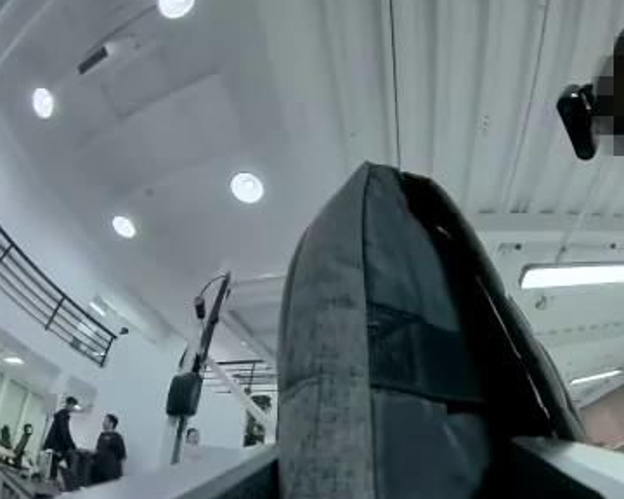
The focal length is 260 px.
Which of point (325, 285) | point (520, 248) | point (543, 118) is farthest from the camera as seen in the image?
point (520, 248)

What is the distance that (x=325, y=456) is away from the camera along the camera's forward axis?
0.212 feet

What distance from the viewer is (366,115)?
4.423 feet

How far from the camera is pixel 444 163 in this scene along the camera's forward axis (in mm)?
1432

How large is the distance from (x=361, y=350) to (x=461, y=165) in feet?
5.46

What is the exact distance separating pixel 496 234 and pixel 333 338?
1795mm

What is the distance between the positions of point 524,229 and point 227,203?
2008 millimetres

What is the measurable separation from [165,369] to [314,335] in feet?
14.17

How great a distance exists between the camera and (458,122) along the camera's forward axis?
1261 millimetres

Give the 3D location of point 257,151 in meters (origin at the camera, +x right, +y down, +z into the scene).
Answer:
(-0.326, -0.565, 1.616)

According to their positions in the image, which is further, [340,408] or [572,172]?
[572,172]

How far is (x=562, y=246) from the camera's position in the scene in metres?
1.42

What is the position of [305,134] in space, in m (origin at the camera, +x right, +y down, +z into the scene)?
(-0.053, -0.622, 1.479)

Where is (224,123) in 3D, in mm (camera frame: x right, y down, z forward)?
(-507, -703, 1537)

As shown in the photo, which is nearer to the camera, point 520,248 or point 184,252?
point 520,248

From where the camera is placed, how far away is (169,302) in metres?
2.96

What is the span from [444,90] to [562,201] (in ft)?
3.79

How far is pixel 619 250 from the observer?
1293mm

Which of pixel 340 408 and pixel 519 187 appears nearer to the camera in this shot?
pixel 340 408

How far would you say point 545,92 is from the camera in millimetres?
1004

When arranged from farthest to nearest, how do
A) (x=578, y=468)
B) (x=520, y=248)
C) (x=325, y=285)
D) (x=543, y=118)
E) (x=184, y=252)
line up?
(x=184, y=252), (x=520, y=248), (x=543, y=118), (x=325, y=285), (x=578, y=468)

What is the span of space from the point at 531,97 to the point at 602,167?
0.78 metres

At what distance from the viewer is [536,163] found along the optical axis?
4.106ft
